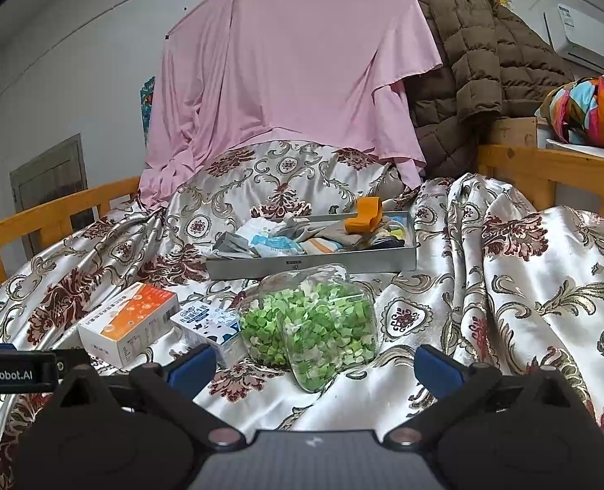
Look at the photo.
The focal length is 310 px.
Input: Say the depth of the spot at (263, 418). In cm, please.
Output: 22.6 cm
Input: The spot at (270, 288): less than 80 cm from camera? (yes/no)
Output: yes
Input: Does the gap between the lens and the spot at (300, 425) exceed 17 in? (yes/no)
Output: no
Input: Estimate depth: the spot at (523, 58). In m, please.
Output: 0.596 m
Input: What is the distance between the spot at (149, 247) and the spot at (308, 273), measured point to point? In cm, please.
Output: 40.4 cm
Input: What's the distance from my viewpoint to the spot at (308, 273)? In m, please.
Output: 0.357 m
